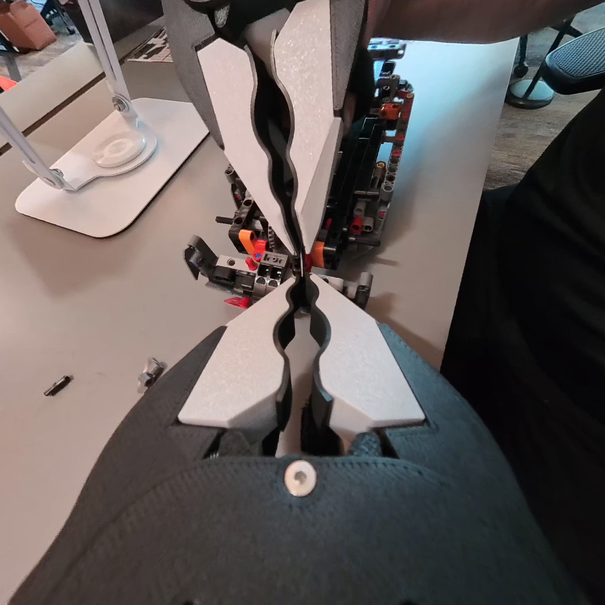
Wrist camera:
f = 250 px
- how about the larger lego chassis near (376, 170), is it farther than 30 cm from the camera
- nope
- how about the spot at pixel (118, 437), is it farther than 3 cm from the camera
- yep
- how about the grey table near (82, 320), is it farther than 10 cm from the camera
- yep
